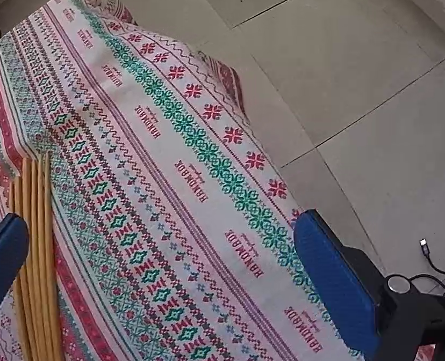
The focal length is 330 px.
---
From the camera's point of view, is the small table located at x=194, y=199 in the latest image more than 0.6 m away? No.
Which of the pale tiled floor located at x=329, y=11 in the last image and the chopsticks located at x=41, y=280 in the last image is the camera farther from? pale tiled floor
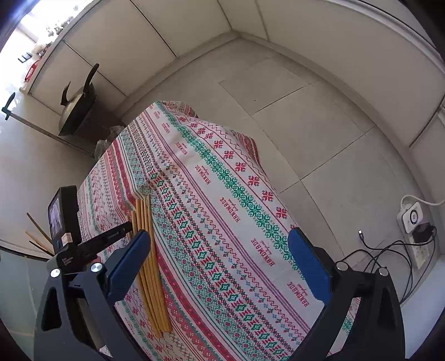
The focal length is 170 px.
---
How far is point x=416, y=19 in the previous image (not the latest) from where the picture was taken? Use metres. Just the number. 0.53
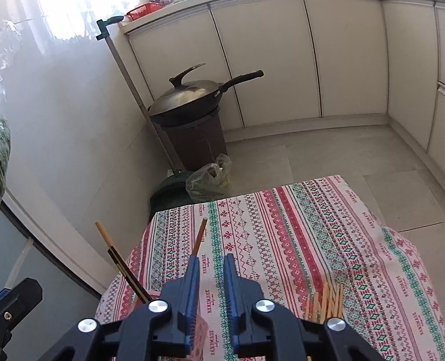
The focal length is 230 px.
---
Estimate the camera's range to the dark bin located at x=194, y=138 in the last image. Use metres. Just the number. 0.89
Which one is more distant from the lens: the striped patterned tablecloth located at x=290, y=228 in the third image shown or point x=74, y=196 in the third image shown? point x=74, y=196 in the third image shown
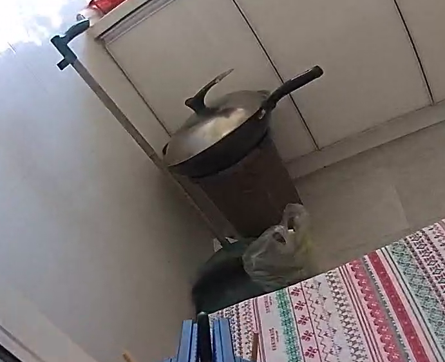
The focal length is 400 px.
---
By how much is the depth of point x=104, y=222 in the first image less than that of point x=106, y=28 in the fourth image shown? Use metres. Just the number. 0.82
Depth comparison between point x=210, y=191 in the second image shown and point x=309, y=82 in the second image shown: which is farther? point x=309, y=82 in the second image shown
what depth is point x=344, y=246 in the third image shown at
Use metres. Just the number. 0.34
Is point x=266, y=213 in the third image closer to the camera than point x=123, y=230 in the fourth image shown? Yes.
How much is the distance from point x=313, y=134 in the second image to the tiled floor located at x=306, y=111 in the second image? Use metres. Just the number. 0.10
